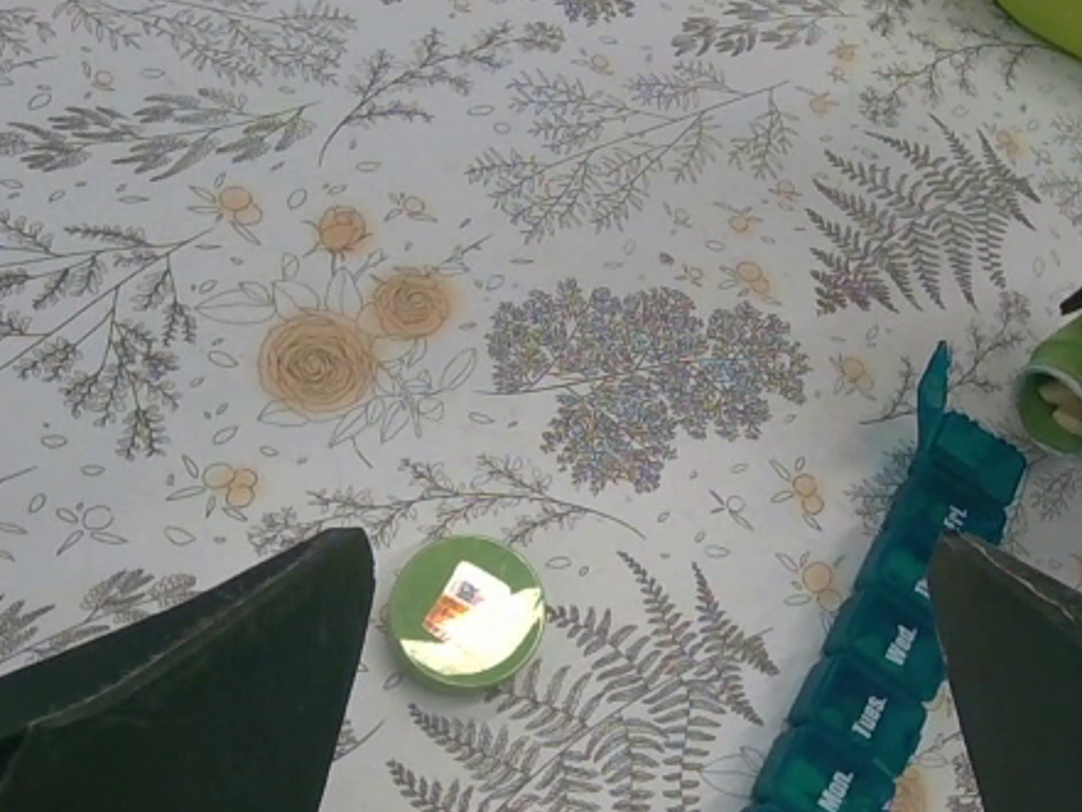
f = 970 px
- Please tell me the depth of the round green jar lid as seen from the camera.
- 303 millimeters
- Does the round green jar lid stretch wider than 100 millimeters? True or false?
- false
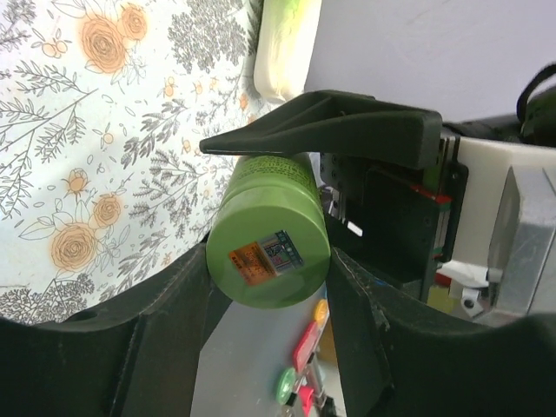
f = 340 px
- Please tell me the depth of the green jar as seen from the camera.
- 131 millimeters
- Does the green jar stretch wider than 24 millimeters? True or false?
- true
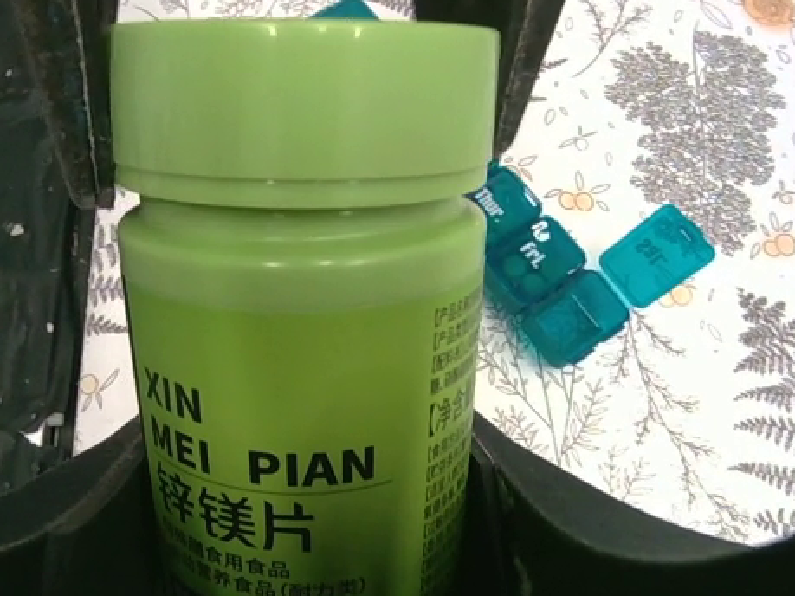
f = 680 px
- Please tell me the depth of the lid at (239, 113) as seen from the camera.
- 67 millimeters
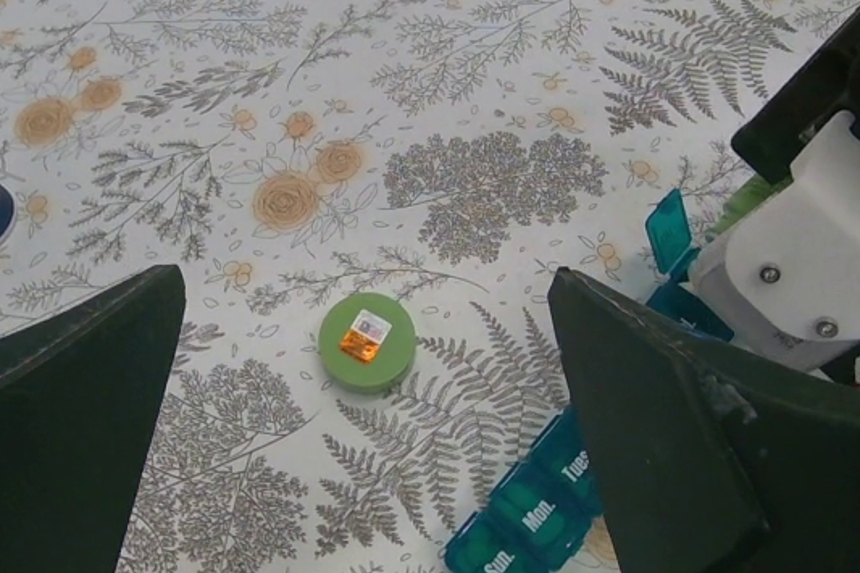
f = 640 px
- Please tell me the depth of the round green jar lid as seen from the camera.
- 310 millimeters
